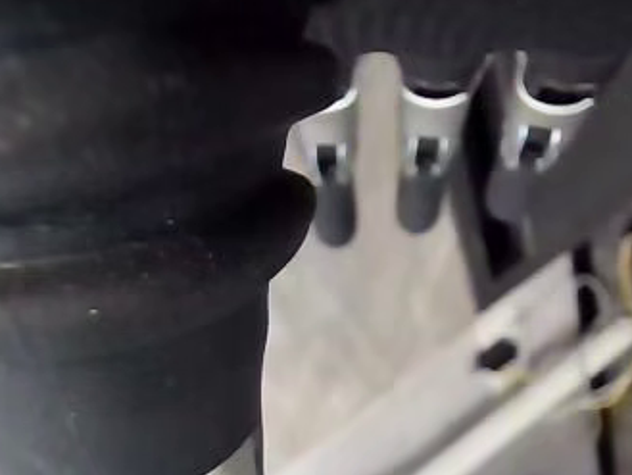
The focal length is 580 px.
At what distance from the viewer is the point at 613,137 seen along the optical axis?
0.311m

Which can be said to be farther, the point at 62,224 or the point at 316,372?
the point at 316,372

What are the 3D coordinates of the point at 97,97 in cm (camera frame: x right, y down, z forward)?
(-2.8, -1.8, 8.2)

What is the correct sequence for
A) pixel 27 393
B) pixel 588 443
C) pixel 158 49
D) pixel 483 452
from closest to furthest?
pixel 158 49
pixel 27 393
pixel 483 452
pixel 588 443

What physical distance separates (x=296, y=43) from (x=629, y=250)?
974 mm

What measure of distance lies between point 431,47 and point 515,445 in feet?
3.656

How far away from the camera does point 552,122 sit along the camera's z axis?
0.148 metres

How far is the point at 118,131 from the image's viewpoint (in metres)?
0.085

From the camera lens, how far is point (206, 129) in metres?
0.090

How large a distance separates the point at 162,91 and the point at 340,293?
17.9 cm

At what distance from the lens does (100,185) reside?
90 mm

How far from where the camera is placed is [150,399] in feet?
0.387

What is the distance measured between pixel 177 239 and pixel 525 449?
1155 mm

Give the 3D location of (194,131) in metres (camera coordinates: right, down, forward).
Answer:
(-0.017, -0.015, 0.089)

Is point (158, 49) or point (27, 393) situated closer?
point (158, 49)

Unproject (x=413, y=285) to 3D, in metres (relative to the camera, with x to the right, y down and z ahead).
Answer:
(0.046, 0.023, 0.273)

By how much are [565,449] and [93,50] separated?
4.259 ft

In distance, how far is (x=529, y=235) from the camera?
302mm

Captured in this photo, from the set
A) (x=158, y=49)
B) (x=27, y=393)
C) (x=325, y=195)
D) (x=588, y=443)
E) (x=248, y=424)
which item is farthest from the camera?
(x=588, y=443)

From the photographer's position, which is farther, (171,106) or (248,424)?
(248,424)

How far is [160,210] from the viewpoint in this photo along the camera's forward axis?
0.325 feet

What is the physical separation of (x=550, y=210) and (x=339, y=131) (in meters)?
0.180

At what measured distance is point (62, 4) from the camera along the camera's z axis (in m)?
0.077
